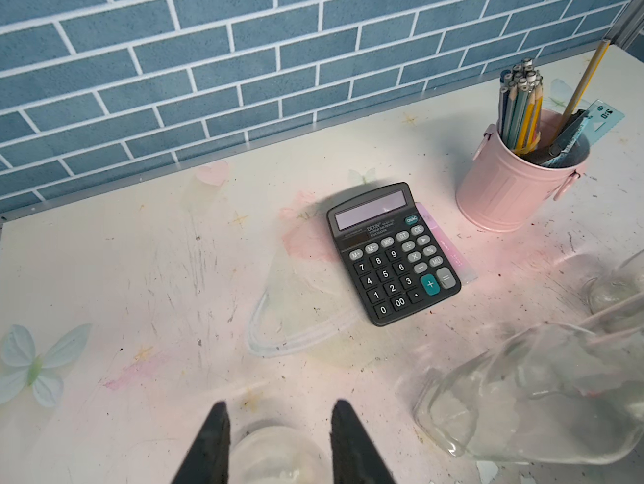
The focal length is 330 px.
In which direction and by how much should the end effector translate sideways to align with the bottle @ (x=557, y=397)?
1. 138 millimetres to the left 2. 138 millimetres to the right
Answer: 2. 138 millimetres to the right
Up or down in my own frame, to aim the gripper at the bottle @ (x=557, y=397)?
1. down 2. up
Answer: 1. down
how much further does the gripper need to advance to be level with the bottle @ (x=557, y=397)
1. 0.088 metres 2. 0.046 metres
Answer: 2. 0.046 metres
